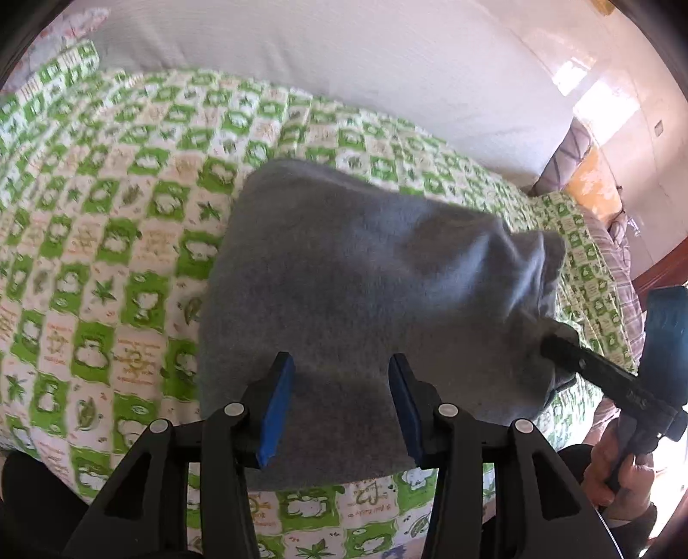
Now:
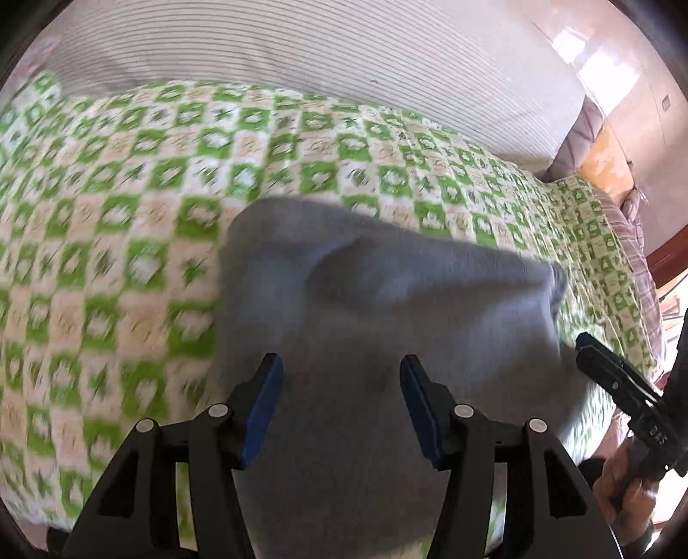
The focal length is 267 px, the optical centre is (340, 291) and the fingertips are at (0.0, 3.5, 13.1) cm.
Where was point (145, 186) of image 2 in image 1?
[175, 145]
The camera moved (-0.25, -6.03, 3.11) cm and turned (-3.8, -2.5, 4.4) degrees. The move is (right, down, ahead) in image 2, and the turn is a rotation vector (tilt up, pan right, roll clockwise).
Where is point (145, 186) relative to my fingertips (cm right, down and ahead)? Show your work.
In image 1: (175, 145)
Lens distortion: too large to triangulate
Depth ≈ 17.5 cm
Right of the camera ≈ -17.1 cm
Down from the camera ≈ -9.2 cm
From the fingertips = (right, down, depth) − fingertips = (-17.1, -9.2, 17.5) − (0.0, 3.5, 13.1) = (-17.1, -12.7, 4.4) cm
Between the fingers? no
